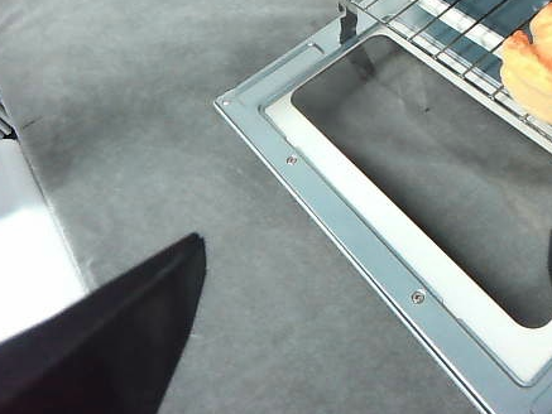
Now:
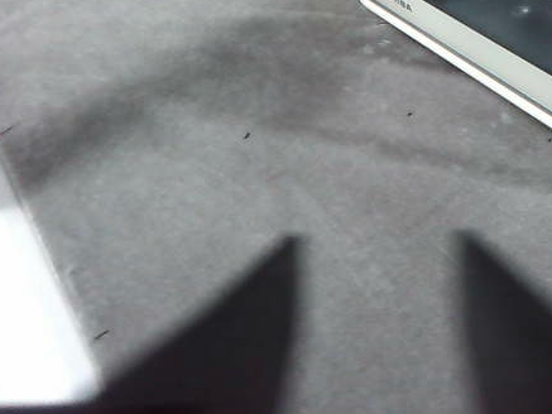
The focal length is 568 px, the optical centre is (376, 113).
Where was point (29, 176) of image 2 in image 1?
[51, 168]
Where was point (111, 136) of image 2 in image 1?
[132, 131]
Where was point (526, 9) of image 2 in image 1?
hidden
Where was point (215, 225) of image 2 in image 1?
[233, 219]
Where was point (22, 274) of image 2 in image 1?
[43, 265]
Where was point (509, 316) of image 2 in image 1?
on the gripper
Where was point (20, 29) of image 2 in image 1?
[43, 24]
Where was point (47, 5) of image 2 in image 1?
[69, 1]
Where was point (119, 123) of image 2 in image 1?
[139, 117]
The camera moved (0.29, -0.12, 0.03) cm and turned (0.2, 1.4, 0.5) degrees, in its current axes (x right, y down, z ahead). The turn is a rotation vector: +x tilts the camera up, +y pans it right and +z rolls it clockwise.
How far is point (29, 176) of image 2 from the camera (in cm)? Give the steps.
Match in image 1: (51, 168)
Lens distortion: small
Corrected for the turn = (51, 168) rotated by (-0.2, -1.4, -0.5) degrees = (33, 174)
Disparity in x = 33 - 29 = 4 px, too small to triangulate
Depth ≈ 45.0 cm
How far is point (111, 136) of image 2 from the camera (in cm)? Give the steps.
Match in image 1: (132, 131)
Lens distortion: small
Corrected for the turn = (132, 131) rotated by (-0.2, -1.4, -0.5) degrees = (116, 135)
Disparity in x = 116 - 111 = 5 px, too small to triangulate
Depth ≈ 46.1 cm
